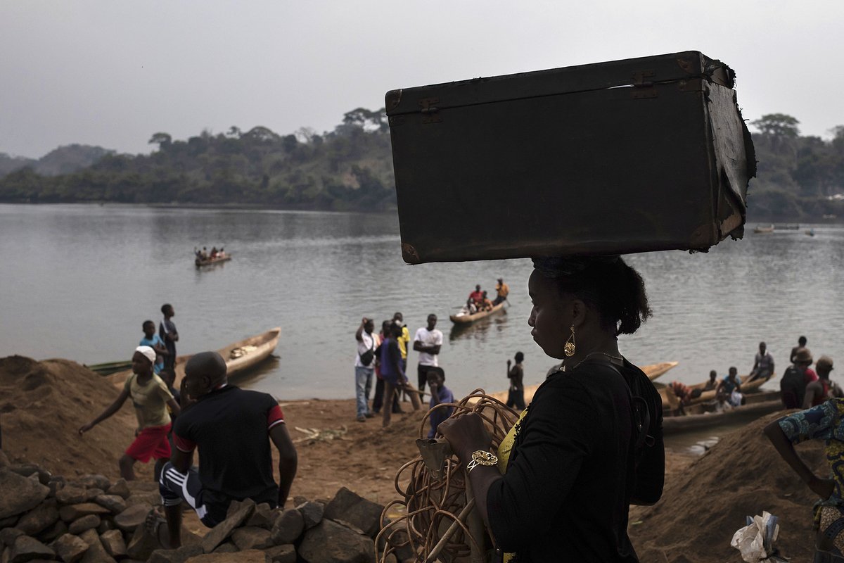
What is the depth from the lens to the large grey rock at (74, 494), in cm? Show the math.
Edge pixels: (55, 496), (89, 492)
Real size across the line of sight ≈ 23.7 cm
Size in the image = sqrt((89 - 55)^2 + (496 - 492)^2) = 34 px
Focal length ≈ 800 px
Depth = focal length * real size / size in the image = 800 * 23.7 / 34 = 557.6 cm
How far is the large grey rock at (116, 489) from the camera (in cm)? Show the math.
Edge pixels: (109, 486), (130, 493)
Real size across the line of sight ≈ 16.6 cm
Size in the image = sqrt((130 - 109)^2 + (493 - 486)^2) = 22 px
Depth = focal length * real size / size in the image = 800 * 16.6 / 22 = 603.6 cm
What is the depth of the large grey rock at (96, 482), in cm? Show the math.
Edge pixels: (77, 479), (111, 484)
Real size across the line of sight ≈ 26.7 cm
Size in the image = sqrt((111 - 77)^2 + (484 - 479)^2) = 34 px
Depth = focal length * real size / size in the image = 800 * 26.7 / 34 = 628.2 cm
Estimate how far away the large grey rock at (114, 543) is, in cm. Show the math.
Edge pixels: (107, 530), (120, 558)
Real size across the line of sight ≈ 20.4 cm
Size in the image = sqrt((120 - 107)^2 + (558 - 530)^2) = 31 px
Depth = focal length * real size / size in the image = 800 * 20.4 / 31 = 526.5 cm
